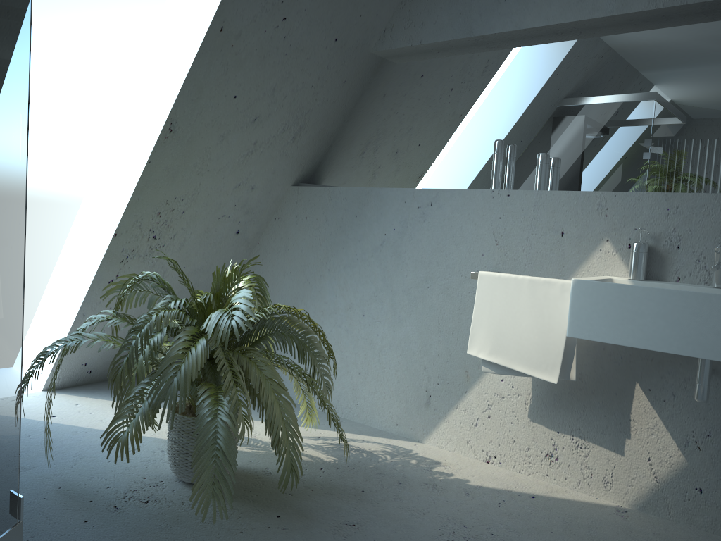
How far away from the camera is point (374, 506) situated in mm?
2301

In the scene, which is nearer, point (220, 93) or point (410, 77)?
point (220, 93)

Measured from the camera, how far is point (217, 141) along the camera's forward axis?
2.97m

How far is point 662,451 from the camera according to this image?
2.36 m

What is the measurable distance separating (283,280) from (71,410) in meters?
1.29

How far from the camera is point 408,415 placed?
3077 millimetres

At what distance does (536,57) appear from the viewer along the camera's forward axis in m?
2.77

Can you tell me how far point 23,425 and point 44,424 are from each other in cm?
9

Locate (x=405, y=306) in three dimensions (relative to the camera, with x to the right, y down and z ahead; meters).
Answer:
(0.22, 0.18, 3.07)

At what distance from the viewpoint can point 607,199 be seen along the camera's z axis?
2.47 metres

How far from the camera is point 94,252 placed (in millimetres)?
3090

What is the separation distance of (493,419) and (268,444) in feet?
3.38

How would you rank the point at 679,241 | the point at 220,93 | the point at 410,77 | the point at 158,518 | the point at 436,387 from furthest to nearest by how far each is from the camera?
1. the point at 410,77
2. the point at 436,387
3. the point at 220,93
4. the point at 679,241
5. the point at 158,518

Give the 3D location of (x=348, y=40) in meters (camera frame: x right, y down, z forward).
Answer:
(-0.06, -1.12, 3.04)

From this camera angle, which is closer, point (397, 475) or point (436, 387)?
point (397, 475)

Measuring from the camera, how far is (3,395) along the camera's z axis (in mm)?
1122

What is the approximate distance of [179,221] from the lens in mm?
3196

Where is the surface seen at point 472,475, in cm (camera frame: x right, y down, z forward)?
(47, 87, 266)

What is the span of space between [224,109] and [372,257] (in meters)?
1.01

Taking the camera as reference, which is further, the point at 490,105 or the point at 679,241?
the point at 490,105

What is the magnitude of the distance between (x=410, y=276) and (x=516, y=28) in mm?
1209

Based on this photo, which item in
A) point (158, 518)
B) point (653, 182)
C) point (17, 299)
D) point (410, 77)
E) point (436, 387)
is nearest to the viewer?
point (17, 299)

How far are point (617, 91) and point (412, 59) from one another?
106 centimetres
